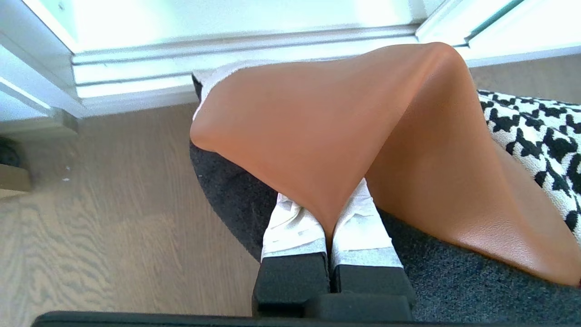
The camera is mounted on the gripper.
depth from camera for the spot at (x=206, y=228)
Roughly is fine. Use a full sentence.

From the lens, the spot at (x=206, y=228) is about 62 centimetres away.

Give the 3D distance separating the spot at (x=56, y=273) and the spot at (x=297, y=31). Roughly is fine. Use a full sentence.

A string stretched from the spot at (x=56, y=273) to the spot at (x=297, y=31) would measure 67 centimetres.

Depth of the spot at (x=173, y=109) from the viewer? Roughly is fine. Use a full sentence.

Relative to the camera, the spot at (x=173, y=109) sits at a depth of 62 centimetres.

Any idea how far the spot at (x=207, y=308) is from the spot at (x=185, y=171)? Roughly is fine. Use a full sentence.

The 3D distance between the spot at (x=207, y=308) and the spot at (x=185, y=171) comes to 28 centimetres.

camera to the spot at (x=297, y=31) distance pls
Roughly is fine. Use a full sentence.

The spot at (x=297, y=31) sits 65 centimetres from the camera.

